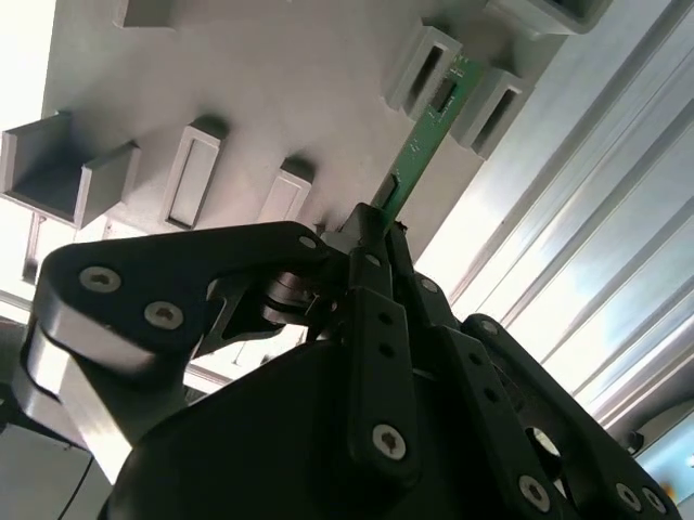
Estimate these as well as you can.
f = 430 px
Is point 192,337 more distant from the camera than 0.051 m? yes
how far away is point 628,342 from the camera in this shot 0.274 m
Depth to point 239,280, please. 0.098 m
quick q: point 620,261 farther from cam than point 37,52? yes
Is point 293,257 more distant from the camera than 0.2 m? no
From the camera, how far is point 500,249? 0.245 m
